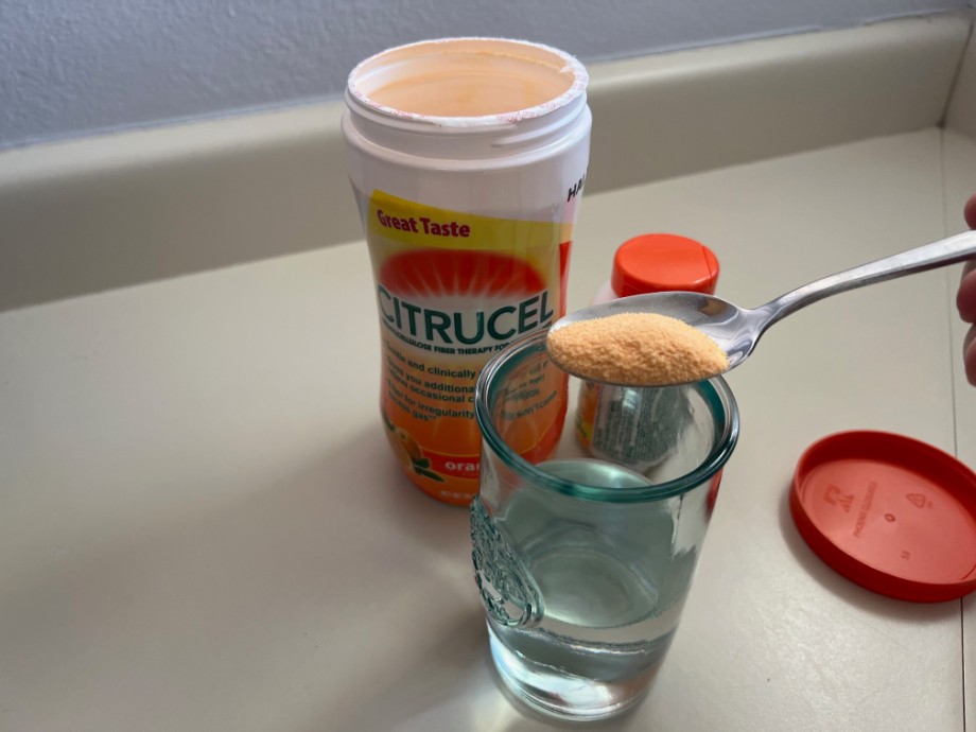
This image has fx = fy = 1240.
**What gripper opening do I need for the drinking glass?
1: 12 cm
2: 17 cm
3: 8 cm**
3

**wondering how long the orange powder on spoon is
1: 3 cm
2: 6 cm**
2

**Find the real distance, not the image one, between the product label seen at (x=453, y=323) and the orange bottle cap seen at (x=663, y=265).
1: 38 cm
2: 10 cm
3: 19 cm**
2

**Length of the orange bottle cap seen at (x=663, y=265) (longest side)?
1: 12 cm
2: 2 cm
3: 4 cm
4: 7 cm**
3

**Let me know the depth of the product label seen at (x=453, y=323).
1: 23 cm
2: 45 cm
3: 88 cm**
2

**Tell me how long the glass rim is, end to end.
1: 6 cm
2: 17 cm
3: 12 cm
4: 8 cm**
4

